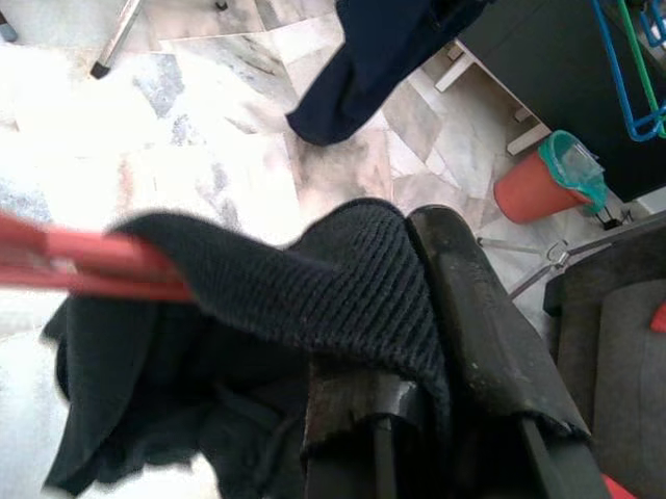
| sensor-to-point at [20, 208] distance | 30.0 in |
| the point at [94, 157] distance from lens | 33.6 in |
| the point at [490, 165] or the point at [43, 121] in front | The point at [43, 121] |
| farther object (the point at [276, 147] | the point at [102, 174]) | The point at [276, 147] |
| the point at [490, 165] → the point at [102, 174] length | 49.8 in |
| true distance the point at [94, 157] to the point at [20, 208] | 6.5 in |
